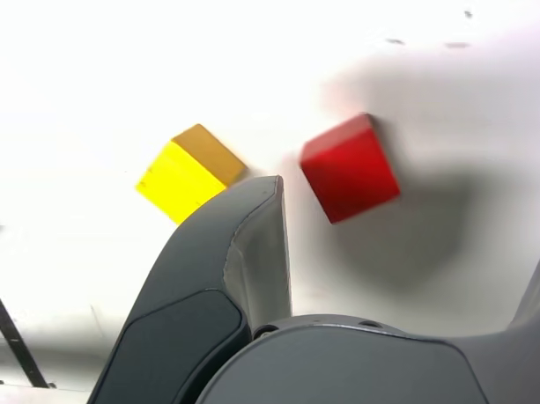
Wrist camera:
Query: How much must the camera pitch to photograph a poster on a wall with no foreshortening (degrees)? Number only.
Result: 64
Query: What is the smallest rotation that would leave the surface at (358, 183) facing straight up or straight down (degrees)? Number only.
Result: 3
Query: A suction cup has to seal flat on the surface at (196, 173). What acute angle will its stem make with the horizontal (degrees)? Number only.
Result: 87
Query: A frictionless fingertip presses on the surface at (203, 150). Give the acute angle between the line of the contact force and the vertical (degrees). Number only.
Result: 89
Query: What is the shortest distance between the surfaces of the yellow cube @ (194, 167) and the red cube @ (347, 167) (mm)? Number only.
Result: 39
